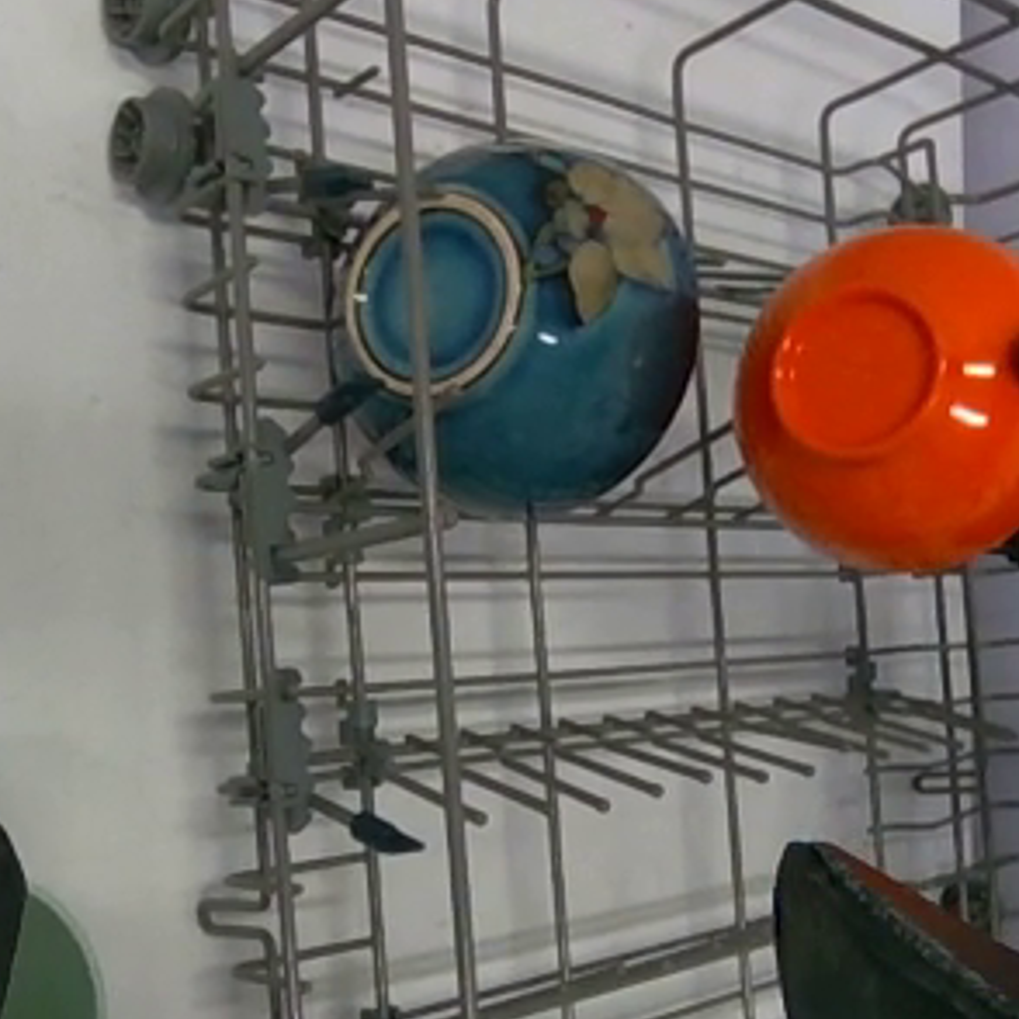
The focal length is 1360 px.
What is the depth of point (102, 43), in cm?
45.0
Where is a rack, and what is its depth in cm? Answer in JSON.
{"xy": [532, 746], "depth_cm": 55.4}
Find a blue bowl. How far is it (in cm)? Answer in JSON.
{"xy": [563, 275], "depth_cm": 39.3}
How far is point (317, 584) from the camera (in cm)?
49.8
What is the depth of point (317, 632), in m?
0.499
